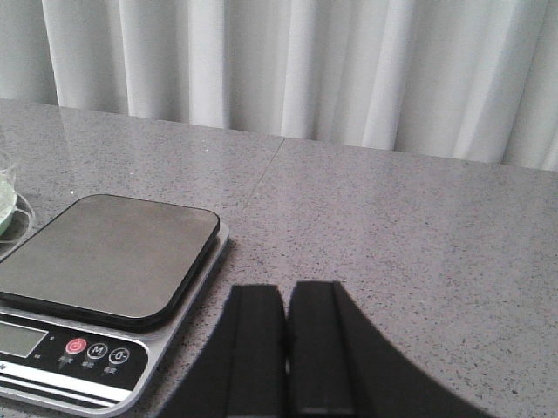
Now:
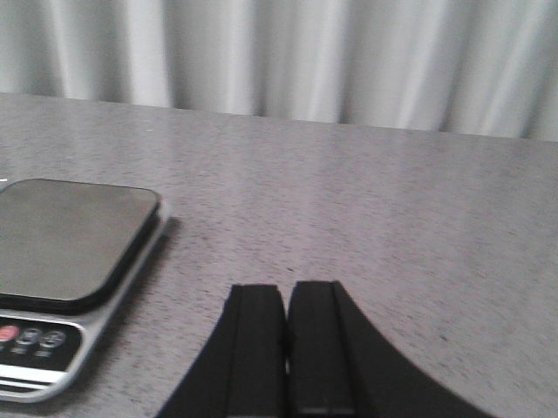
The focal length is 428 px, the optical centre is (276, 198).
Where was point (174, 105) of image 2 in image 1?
[230, 127]
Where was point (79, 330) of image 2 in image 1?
[143, 349]
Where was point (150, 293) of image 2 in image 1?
[209, 314]
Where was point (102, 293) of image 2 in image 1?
[165, 313]
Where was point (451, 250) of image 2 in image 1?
[516, 292]
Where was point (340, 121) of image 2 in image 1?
[394, 148]
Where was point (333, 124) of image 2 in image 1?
[388, 151]
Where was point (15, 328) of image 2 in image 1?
[84, 341]
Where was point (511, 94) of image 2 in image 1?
out of view
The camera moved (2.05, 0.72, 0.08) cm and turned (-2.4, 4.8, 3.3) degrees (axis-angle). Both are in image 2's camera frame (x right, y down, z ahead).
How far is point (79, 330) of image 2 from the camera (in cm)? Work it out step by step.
Same point in image 1: (143, 349)
Lens distortion: small
Without the rotation = (143, 349) rotated by (2.4, -4.8, -3.3) degrees = (113, 342)
Shift in x = 113 - 79 = 34 px
Pixels from centre = 113 - 276 = -163 px
Depth = (focal length * move right - pixels from centre * move ahead) / shift = (428 * 2.05 - (-163) * 0.08) / 34 = (877.4 - (-13.04)) / 34 = 890.44 / 34 = 26.2 cm
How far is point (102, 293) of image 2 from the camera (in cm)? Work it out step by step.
Same point in image 1: (165, 313)
Lens distortion: small
Without the rotation = (165, 313) rotated by (2.4, -4.8, -3.3) degrees = (134, 304)
Shift in x = 134 - 102 = 32 px
Pixels from centre = 134 - 276 = -142 px
Depth = (focal length * move right - pixels from centre * move ahead) / shift = (428 * 2.05 - (-142) * 0.08) / 32 = (877.4 - (-11.36)) / 32 = 888.76 / 32 = 27.8 cm
